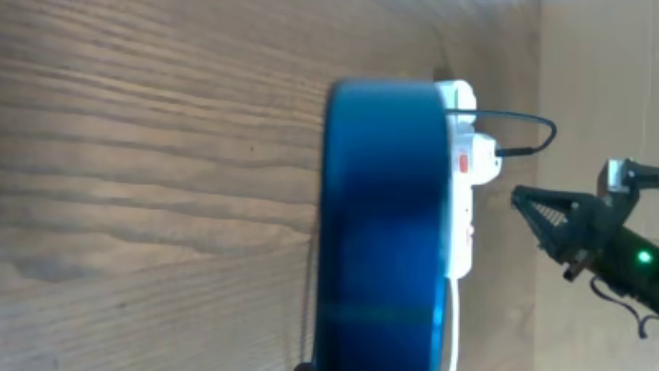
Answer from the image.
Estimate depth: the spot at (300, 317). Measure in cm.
37.9 cm
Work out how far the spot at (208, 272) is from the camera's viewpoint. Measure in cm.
30.9 cm
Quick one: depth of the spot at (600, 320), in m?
0.863 m
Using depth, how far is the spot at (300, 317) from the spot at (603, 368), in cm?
71.3 cm
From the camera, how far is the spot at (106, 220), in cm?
25.7 cm
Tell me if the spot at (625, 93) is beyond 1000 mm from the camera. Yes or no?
no
